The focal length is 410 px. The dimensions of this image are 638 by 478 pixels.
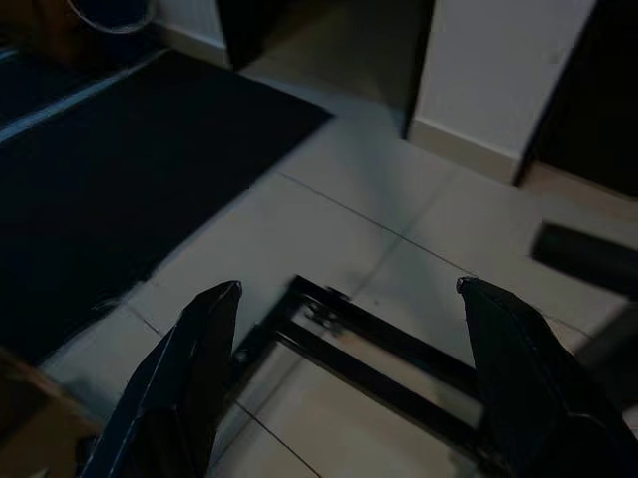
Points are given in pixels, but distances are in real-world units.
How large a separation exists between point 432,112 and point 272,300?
2.234ft

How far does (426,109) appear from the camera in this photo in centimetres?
113.5

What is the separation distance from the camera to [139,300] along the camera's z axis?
0.93 metres

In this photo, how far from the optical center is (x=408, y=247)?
99.7 centimetres

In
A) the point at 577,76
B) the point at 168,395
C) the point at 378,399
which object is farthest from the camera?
the point at 577,76

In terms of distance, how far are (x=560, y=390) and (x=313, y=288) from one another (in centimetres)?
74.2

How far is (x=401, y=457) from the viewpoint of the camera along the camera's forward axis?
73.6cm

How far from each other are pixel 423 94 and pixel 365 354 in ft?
2.36

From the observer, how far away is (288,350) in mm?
856

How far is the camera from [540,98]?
945 millimetres

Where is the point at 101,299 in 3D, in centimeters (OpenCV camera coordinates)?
(-50.3, 14.5, 93.3)

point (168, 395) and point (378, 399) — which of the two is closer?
point (168, 395)

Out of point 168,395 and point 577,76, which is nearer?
point 168,395

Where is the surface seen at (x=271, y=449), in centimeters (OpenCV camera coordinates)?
(-8.8, 39.5, 75.0)

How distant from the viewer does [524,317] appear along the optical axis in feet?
0.28

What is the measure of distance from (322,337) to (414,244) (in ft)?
1.14

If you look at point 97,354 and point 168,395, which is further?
point 97,354

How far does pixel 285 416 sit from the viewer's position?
2.570ft

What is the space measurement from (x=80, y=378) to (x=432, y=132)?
1.06 meters

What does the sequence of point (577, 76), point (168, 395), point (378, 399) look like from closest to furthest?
point (168, 395) < point (378, 399) < point (577, 76)

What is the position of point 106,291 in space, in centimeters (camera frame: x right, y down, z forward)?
(-49.8, 12.8, 94.5)

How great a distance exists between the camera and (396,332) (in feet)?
2.47

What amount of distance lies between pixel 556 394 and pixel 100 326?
39.17 inches
